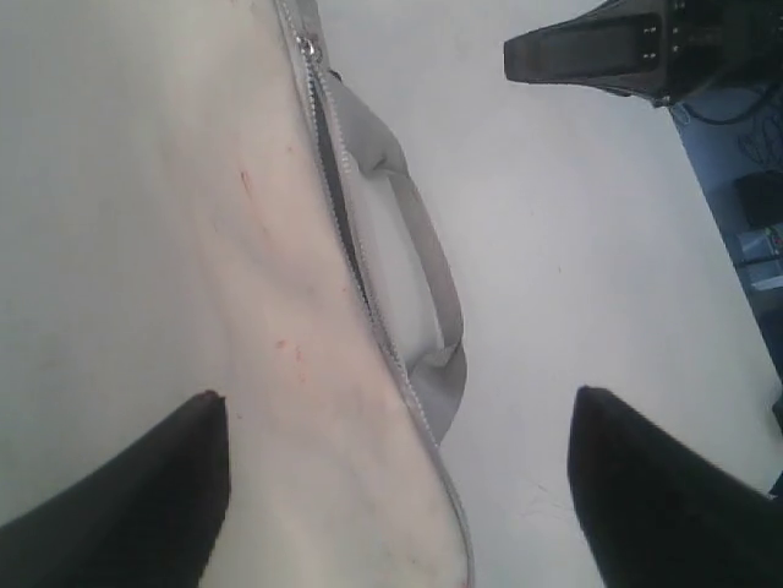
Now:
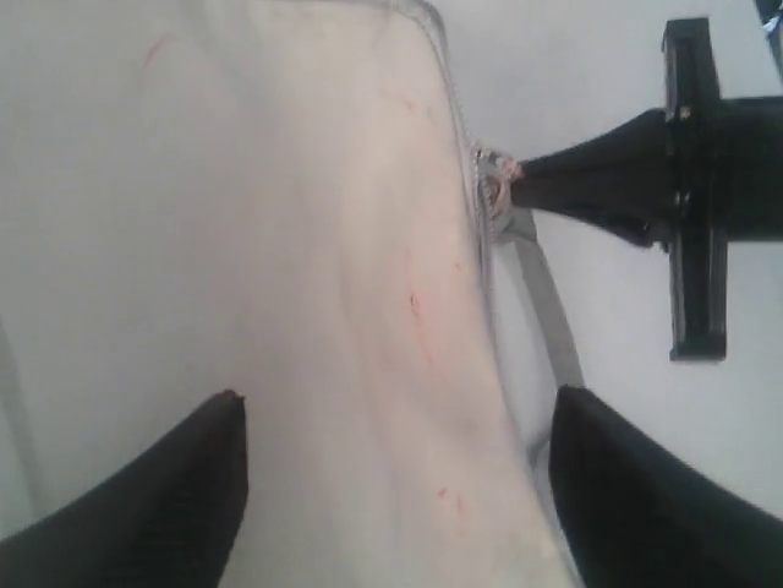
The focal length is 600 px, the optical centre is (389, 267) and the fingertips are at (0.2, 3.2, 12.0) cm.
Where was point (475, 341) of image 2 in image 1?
[314, 214]
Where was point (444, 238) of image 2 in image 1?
[275, 125]
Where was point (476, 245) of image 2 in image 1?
[310, 131]
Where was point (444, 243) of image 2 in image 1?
[275, 129]
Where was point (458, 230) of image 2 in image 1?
[289, 119]
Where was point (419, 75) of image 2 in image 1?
out of view
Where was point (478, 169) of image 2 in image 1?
[309, 64]
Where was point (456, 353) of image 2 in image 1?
[296, 224]
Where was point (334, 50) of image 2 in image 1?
out of view
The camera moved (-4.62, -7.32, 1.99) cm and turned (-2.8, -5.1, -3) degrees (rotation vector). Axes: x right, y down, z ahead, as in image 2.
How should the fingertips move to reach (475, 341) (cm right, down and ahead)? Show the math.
Same point in image 1: (314, 214)
Lens distortion: small
With the camera's turn undone = (314, 214) rotated by (2.8, 5.1, 3) degrees = (371, 182)
Shift in y = 182 − 341 = -159 px
Pixels from centre = 182 − 267 = -85 px
Depth = (focal length × move down − pixels from centre × move ahead) / shift = (600 × (-7.32) − (-85) × 1.99) / (-159) = (-4392 − (-169.15)) / (-159) = -4222.85 / (-159) = 26.6 cm
Right of the camera = (x − centre x) × depth / focal length = (475 − 389) × 26.6 / 600 = 3.8 cm
Down from the camera = (y − centre y) × depth / focal length = (341 − 267) × 26.6 / 600 = 3.3 cm
From the fingertips = (right, down, depth) − fingertips = (3.8, 3.3, 26.6) − (0.2, 3.2, 12.0) = (3.6, 0.1, 14.6) cm
If I closed now, would that point be between the fingertips? no
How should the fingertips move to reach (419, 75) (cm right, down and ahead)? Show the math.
Same point in image 1: out of view, so can't triangulate
Estimated depth ≈ 24.8 cm
Right of the camera = (x − centre x) × depth / focal length = (419 − 389) × 24.8 / 600 = 1.2 cm
Down from the camera = (y − centre y) × depth / focal length = (75 − 267) × 24.8 / 600 = -7.9 cm
From the fingertips = (right, down, depth) − fingertips = (1.2, -7.9, 24.8) − (0.2, 3.2, 12.0) = (1.0, -11.1, 12.8) cm
If I closed now, would that point be between the fingertips? no
